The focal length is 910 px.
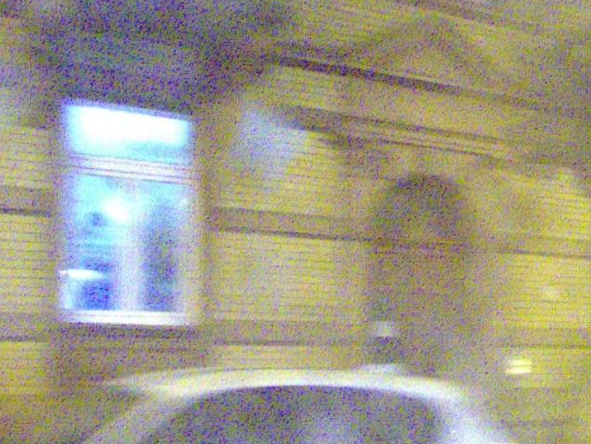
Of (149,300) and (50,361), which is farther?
(149,300)

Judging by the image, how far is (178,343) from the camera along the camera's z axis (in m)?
8.90

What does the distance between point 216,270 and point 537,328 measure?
13.2 ft

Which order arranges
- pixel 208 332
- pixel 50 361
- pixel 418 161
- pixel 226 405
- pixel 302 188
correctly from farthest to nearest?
pixel 418 161, pixel 302 188, pixel 208 332, pixel 50 361, pixel 226 405

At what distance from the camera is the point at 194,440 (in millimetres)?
4351

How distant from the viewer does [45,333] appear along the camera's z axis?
8.34 metres

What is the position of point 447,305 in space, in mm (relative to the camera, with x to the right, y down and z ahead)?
(1888, 982, 11084)

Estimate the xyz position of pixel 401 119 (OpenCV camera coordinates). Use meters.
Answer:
(1.18, -1.07, 10.06)

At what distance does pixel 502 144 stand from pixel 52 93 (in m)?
4.98

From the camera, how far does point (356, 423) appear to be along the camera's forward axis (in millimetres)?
4793

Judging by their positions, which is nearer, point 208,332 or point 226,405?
point 226,405

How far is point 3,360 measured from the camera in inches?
322

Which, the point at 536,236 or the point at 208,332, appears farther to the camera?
the point at 536,236

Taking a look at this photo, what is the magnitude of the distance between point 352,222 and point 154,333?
93.4 inches

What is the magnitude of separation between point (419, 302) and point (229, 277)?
2.46 metres

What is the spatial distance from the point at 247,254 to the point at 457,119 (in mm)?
2972

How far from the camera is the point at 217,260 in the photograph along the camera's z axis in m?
9.10

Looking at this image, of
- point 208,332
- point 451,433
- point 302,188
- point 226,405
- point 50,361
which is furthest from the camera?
point 302,188

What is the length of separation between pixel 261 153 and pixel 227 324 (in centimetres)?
171

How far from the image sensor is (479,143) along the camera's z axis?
412 inches

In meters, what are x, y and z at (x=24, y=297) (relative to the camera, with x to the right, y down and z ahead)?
(-2.35, 0.66, 8.33)

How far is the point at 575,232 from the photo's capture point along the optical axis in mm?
10974

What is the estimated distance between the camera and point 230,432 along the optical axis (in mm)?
5124
